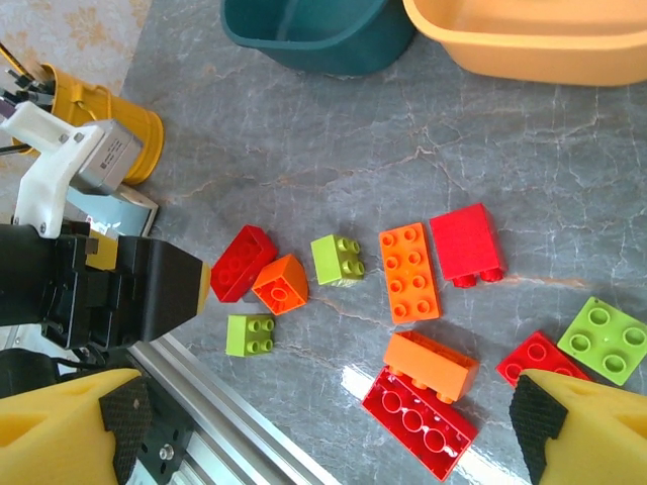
The direction from the lime green brick near column 605, row 338 to the red lego near column 468, row 250 in the image: down or up?

up

Which side of the gripper jaws is the red lego near column 468, row 250 on in the image, right or left?

right

In the frame, is the lime green brick near column 605, row 338 to the right or to the left of the red lego near column 468, row 250?

right

what side of the gripper is the orange lego near column 414, row 300 on, horizontally speaking, in this image?

right

